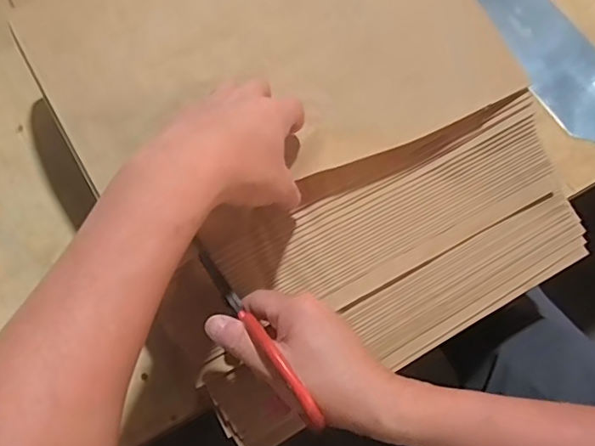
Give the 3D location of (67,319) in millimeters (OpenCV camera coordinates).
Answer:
(-99, 42, 217)

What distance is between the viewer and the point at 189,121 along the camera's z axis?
0.31 meters

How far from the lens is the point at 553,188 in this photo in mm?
495

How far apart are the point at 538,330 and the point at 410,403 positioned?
327mm

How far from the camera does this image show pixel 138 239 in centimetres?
24.3

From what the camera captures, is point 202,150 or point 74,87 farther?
point 74,87

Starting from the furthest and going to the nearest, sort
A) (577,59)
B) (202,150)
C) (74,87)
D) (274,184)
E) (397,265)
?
(577,59) > (397,265) > (74,87) > (274,184) > (202,150)

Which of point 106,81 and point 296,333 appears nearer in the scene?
point 296,333

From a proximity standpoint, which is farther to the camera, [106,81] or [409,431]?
[106,81]

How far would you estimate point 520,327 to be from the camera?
0.59 m

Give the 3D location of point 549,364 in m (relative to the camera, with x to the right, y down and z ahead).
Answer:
(0.262, 0.149, 0.554)

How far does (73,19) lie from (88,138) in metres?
0.10

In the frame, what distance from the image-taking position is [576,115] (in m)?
0.58

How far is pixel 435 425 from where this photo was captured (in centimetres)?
30.9

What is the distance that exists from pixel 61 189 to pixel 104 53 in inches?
6.73

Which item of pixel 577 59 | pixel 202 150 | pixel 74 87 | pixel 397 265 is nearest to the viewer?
pixel 202 150

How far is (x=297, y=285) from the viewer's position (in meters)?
0.43

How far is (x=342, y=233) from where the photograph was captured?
43.6cm

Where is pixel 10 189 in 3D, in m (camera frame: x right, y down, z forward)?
(-0.298, -0.034, 0.530)

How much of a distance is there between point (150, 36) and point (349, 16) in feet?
0.54

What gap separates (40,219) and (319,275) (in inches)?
11.63

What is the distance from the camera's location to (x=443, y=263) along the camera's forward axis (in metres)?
0.47

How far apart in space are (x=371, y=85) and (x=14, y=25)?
0.30m
